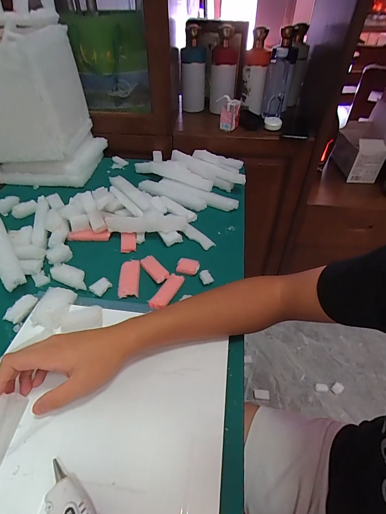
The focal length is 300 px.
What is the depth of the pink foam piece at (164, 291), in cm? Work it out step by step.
Opposite edges: (180, 275), (153, 309)
Physical size ≈ 7.0 cm
Size in pixels = √((180 − 153)² + (309 − 275)²) = 43 px
Depth = focal length × physical size ÷ size in pixels = 300 × 7.0 ÷ 43 = 48.8 cm
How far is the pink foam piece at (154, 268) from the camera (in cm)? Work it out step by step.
Opposite edges: (143, 258), (165, 280)
Physical size ≈ 5.4 cm
Size in pixels = √((165 − 143)² + (280 − 258)²) = 31 px
Depth = focal length × physical size ÷ size in pixels = 300 × 5.4 ÷ 31 = 52.3 cm
